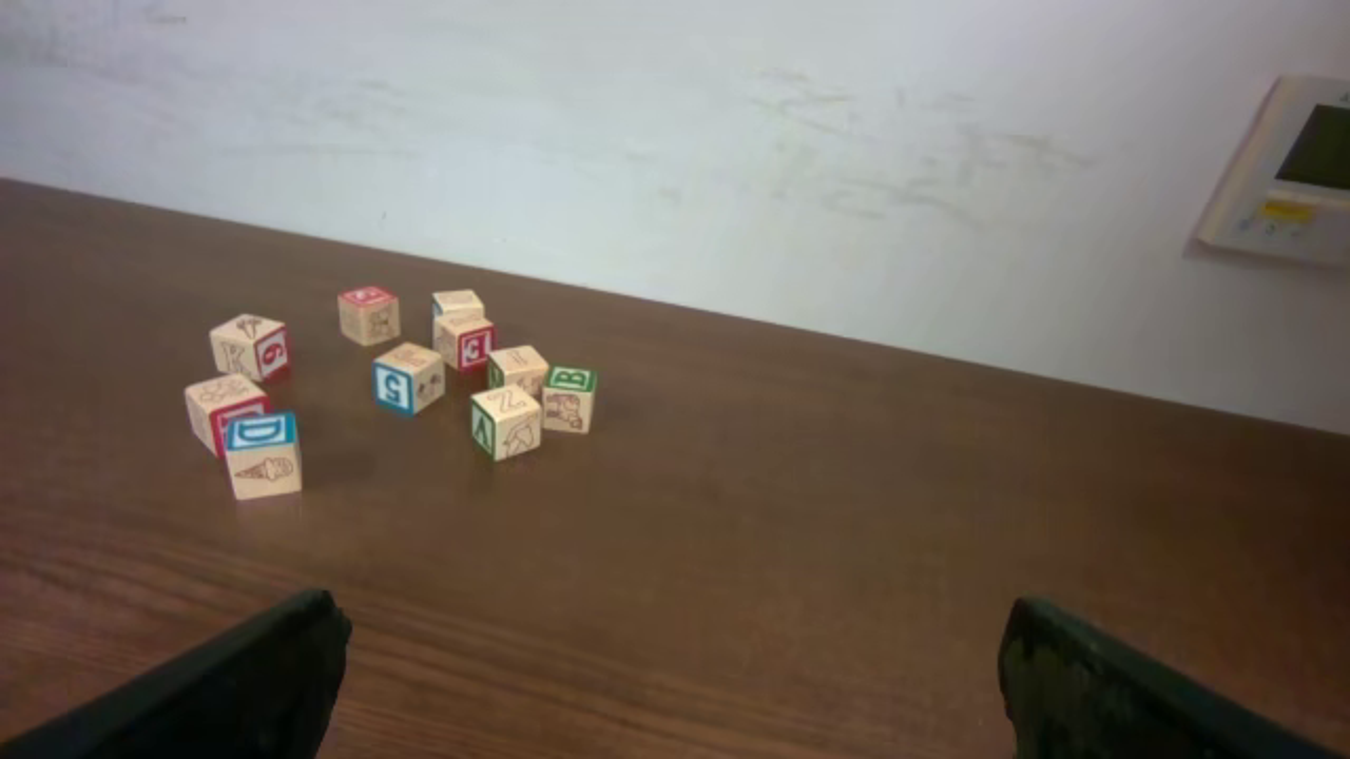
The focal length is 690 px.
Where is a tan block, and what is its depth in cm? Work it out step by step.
Location: (503, 420)
Endpoints: (495, 390), (516, 454)
Apparent size = sqrt((516 - 495)**2 + (454 - 390)**2) = 67 px
Actual size ~ 3.9 cm
Depth = focal length * actual size / apparent size = 690 * 3.9 / 67 = 40.2 cm
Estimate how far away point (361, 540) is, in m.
0.328
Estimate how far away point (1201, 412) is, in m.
0.596
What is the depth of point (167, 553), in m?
0.305
